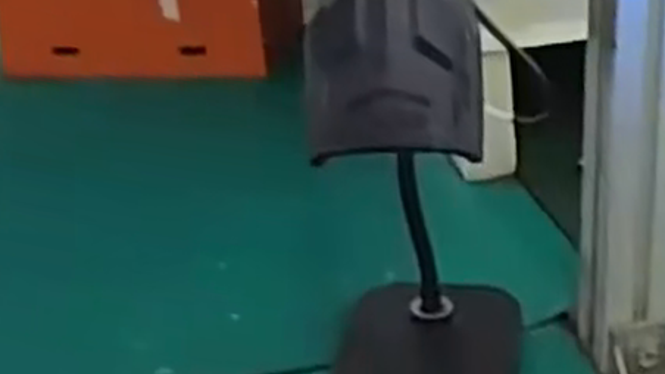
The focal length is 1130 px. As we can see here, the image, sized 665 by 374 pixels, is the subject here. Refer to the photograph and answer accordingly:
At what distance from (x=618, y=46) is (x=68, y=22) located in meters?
0.72

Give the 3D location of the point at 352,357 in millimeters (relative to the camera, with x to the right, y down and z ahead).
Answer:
(11, 95, 638)

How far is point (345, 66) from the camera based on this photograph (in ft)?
1.51

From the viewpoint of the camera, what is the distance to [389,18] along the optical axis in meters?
0.46

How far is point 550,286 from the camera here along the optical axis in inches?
27.40

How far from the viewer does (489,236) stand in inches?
30.03

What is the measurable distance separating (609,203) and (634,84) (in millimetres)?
66

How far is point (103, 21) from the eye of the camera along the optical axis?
1.13 meters

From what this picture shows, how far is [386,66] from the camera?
18.10 inches

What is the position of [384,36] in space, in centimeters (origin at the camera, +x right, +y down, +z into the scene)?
(2.1, -6.2, 46.0)

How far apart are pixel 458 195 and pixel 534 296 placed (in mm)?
165

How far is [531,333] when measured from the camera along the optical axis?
655 millimetres

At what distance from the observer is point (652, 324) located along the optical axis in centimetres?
59.9

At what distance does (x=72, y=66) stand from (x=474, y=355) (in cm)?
64.0

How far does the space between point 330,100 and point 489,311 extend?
258 mm

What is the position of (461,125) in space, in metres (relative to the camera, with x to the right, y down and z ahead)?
(0.052, -0.025, 0.453)

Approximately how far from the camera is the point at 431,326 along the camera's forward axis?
66.0cm
